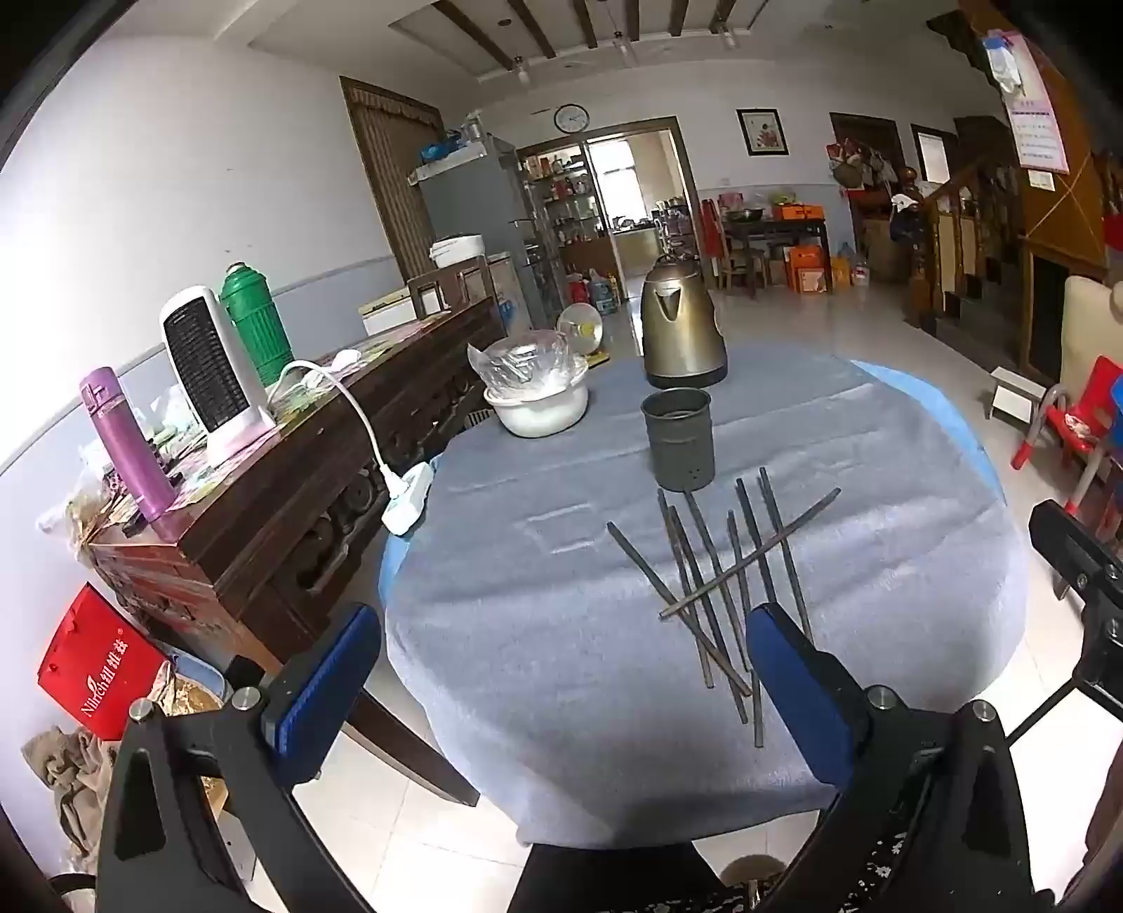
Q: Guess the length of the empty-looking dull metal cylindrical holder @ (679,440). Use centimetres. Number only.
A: 12
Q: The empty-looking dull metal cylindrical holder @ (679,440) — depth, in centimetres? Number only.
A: 45
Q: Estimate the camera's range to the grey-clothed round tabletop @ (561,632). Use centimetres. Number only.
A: 37
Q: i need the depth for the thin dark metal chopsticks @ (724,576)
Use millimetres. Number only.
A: 366
